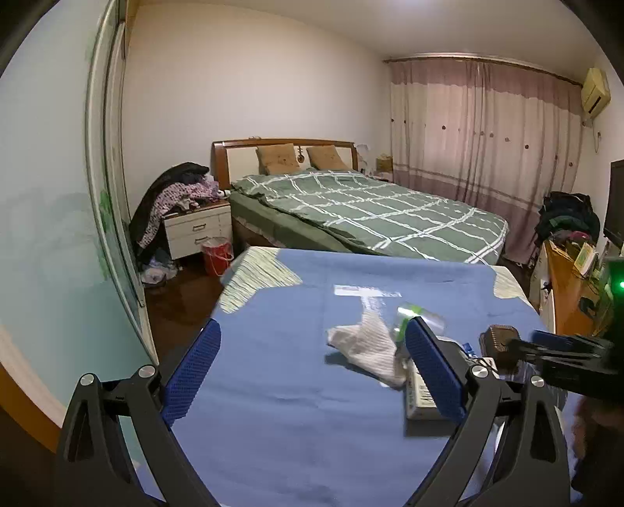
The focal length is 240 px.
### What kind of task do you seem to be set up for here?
Probably handling or tidying tabletop items

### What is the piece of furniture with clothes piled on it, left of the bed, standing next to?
The white nightstand with clothes on it stands next to the bed.

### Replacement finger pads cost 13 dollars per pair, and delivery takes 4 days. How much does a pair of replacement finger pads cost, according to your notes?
13 dollars

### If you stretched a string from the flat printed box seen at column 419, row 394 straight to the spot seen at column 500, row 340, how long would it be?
0.17 m

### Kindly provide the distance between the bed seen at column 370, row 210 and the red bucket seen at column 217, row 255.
1.20 m

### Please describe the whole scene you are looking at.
You are looking across a blue-covered table in a bedroom, with dark gripper fingers with blue pads in the foreground. A crumpled white cloth and several small items lie on the table. Behind it are a bed with a green and white patterned cover, a nightstand piled with clothes, and long pinkish curtains.

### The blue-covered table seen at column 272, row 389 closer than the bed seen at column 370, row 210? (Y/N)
Y

